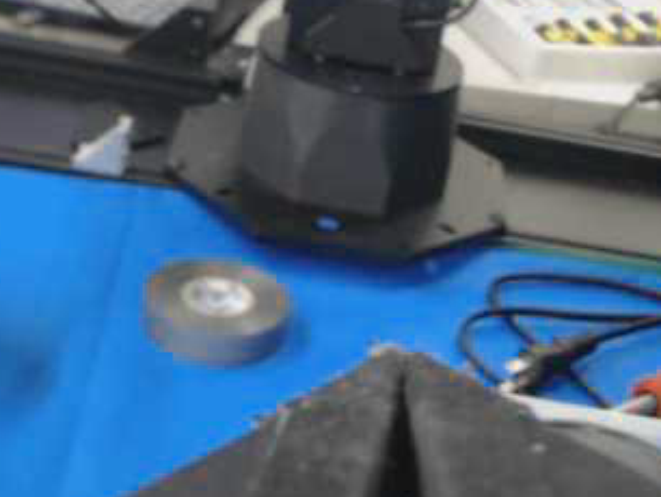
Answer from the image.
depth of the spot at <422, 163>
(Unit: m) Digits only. 0.784
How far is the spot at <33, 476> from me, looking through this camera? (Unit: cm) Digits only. 57.1
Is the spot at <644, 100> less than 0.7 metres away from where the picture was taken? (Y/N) N
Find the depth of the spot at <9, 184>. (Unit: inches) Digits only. 31.0
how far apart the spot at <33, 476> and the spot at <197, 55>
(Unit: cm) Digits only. 48.5
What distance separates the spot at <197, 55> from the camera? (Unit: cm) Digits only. 99.9
